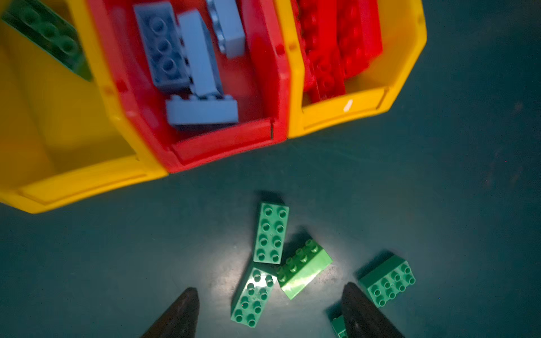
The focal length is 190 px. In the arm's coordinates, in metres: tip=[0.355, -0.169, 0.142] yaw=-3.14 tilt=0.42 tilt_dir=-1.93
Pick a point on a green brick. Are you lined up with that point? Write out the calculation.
Green brick: pixel (387, 280)
Spot straight below the gripper: (248, 214)
Offset right in the picture ≈ 0.176 m
Offset up in the picture ≈ -0.084 m
Picture right, in the arm's axes = (cos(yaw), sin(yaw)) = (cos(-3.14), sin(-3.14)) = (-1.000, -0.002)
Picture up, in the arm's axes = (-sin(yaw), cos(yaw)) = (0.002, -1.000)
Move = offset right × picture right + offset up × picture up = 0.176 × (-1.000, -0.002) + (-0.084) × (0.002, -1.000) = (-0.176, 0.084) m
New position = tip + move = (0.355, -0.169) + (-0.176, 0.084) = (0.179, -0.085) m
Distance to move = √((-0.176)² + 0.084²) = 0.195 m
Lined up (within 0.02 m)? 0.195 ≥ 0.02, so no
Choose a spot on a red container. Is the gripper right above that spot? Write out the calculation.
Red container: pixel (250, 76)
Spot straight below the gripper: (248, 214)
Offset right in the picture ≈ 0.003 m
Offset up in the picture ≈ 0.145 m
Picture right, in the arm's axes = (cos(yaw), sin(yaw)) = (cos(-3.14), sin(-3.14)) = (-1.000, -0.002)
Picture up, in the arm's axes = (-sin(yaw), cos(yaw)) = (0.002, -1.000)
Move = offset right × picture right + offset up × picture up = 0.003 × (-1.000, -0.002) + 0.145 × (0.002, -1.000) = (-0.003, -0.145) m
New position = tip + move = (0.355, -0.169) + (-0.003, -0.145) = (0.352, -0.314) m
Distance to move = √((-0.003)² + (-0.145)²) = 0.145 m
Lined up (within 0.02 m)? 0.145 ≥ 0.02, so no
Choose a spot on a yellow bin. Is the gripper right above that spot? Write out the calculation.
Yellow bin: pixel (74, 151)
Spot straight below the gripper: (248, 214)
Offset right in the picture ≈ -0.174 m
Offset up in the picture ≈ 0.069 m
Picture right, in the arm's axes = (cos(yaw), sin(yaw)) = (cos(-3.14), sin(-3.14)) = (-1.000, -0.002)
Picture up, in the arm's axes = (-sin(yaw), cos(yaw)) = (0.002, -1.000)
Move = offset right × picture right + offset up × picture up = -0.174 × (-1.000, -0.002) + 0.069 × (0.002, -1.000) = (0.174, -0.069) m
New position = tip + move = (0.355, -0.169) + (0.174, -0.069) = (0.529, -0.238) m
Distance to move = √(0.174² + (-0.069)²) = 0.187 m
Lined up (within 0.02 m)? 0.187 ≥ 0.02, so no
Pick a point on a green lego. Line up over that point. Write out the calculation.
Green lego: pixel (44, 37)
Spot straight below the gripper: (248, 214)
Offset right in the picture ≈ -0.172 m
Offset up in the picture ≈ 0.158 m
Picture right, in the arm's axes = (cos(yaw), sin(yaw)) = (cos(-3.14), sin(-3.14)) = (-1.000, -0.002)
Picture up, in the arm's axes = (-sin(yaw), cos(yaw)) = (0.002, -1.000)
Move = offset right × picture right + offset up × picture up = -0.172 × (-1.000, -0.002) + 0.158 × (0.002, -1.000) = (0.172, -0.158) m
New position = tip + move = (0.355, -0.169) + (0.172, -0.158) = (0.527, -0.327) m
Distance to move = √(0.172² + (-0.158)²) = 0.234 m
Lined up to begin with (within 0.02 m)? 0.234 ≥ 0.02, so no
